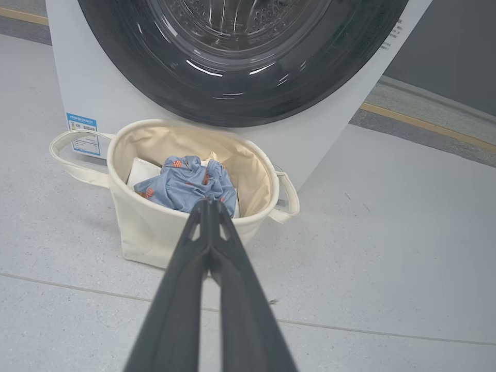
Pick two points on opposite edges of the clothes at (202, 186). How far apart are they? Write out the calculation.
Physical size ≈ 15.3 cm
Edges: (155, 176), (237, 194)
Size in the image = √((237 − 155)² + (194 − 176)²) = 84 px
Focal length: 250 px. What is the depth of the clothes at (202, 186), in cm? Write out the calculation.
Depth = focal length × physical size / size in the image = 250 × 15.3 / 84 = 45.5 cm
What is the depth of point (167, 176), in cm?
44.2
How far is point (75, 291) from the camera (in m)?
0.467
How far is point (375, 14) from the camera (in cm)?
35.8
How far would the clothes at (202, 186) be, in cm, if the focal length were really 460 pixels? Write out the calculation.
Depth = focal length × physical size / size in the image = 460 × 15.3 / 84 = 83.8 cm
